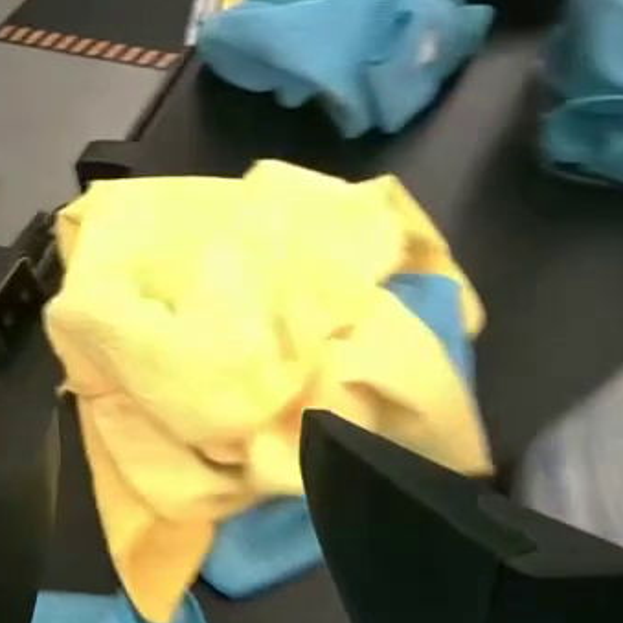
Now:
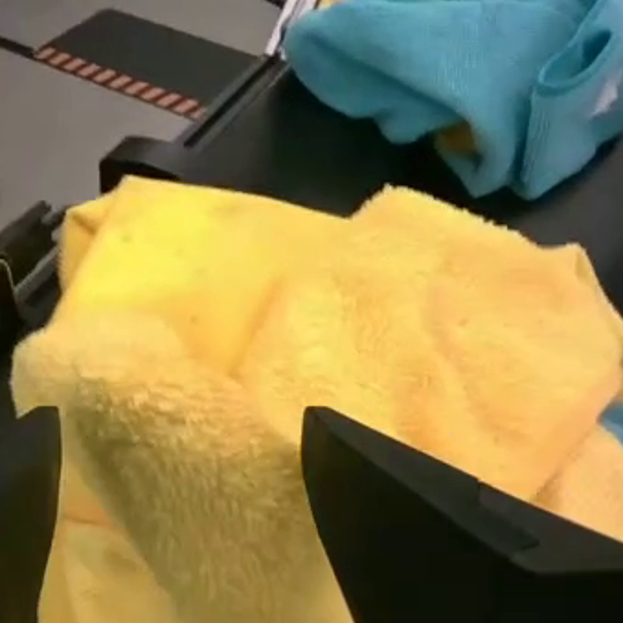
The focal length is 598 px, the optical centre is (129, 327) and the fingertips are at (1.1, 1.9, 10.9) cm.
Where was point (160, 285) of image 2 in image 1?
[127, 252]
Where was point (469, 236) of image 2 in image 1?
[310, 189]
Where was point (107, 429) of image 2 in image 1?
[101, 340]
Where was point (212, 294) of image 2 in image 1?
[159, 254]
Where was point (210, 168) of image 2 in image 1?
[155, 154]
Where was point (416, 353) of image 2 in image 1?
[279, 269]
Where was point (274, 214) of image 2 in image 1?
[199, 188]
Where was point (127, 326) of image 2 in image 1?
[108, 282]
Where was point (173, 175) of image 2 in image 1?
[128, 169]
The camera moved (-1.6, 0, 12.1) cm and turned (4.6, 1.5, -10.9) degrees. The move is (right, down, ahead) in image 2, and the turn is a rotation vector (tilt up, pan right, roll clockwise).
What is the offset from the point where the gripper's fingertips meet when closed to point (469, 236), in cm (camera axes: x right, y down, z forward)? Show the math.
In image 1: (310, 189)
Lens distortion: small
With the camera's turn undone = (310, 189) rotated by (-4.6, -1.5, 10.9) degrees = (309, 274)
Shift in x = 309 − 469 = -160 px
Pixels from centre = 309 − 129 = 180 px
Depth = (focal length × move right − pixels from centre × move ahead) / shift = (598 × (-1.6) − 180 × 12.1) / (-160) = (-956.8 − 2178) / (-160) = -3134.8 / (-160) = 19.6 cm
Right of the camera ≈ 11.3 cm
Down from the camera ≈ -3.0 cm
Offset = (right, down, depth) − fingertips = (11.3, -3.0, 19.6) − (1.1, 1.9, 10.9) = (10.2, -4.9, 8.7) cm
Between the fingers? no
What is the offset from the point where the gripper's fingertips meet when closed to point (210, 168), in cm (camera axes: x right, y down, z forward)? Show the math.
In image 1: (155, 154)
Lens distortion: small
With the camera's turn undone = (155, 154) rotated by (-4.6, -1.5, 10.9) degrees = (166, 211)
Shift in x = 166 − 210 = -44 px
Pixels from centre = 166 − 129 = 37 px
Depth = (focal length × move right − pixels from centre × move ahead) / shift = (598 × (-1.6) − 37 × 12.1) / (-44) = (-956.8 − 447.7) / (-44) = -1404.5 / (-44) = 31.9 cm
Right of the camera = (x − centre x) × depth / focal length = (210 − 129) × 31.9 / 598 = 4.3 cm
Down from the camera = (y − centre y) × depth / focal length = (168 − 327) × 31.9 / 598 = -8.5 cm
Offset = (right, down, depth) − fingertips = (4.3, -8.5, 31.9) − (1.1, 1.9, 10.9) = (3.2, -10.4, 21.0) cm
Between the fingers? no
